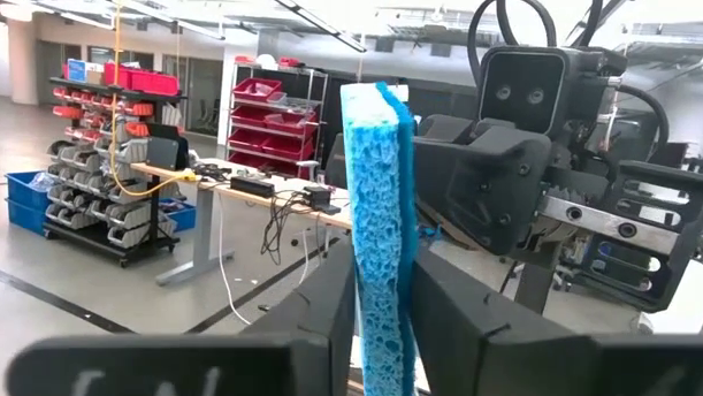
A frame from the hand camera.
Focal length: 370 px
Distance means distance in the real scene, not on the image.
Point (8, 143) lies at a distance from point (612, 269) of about 639 centimeters.
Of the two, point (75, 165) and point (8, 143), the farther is point (8, 143).
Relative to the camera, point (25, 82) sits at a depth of 544 centimeters.
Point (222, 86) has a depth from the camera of 569 centimeters.
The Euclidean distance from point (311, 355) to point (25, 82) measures 745 centimeters.
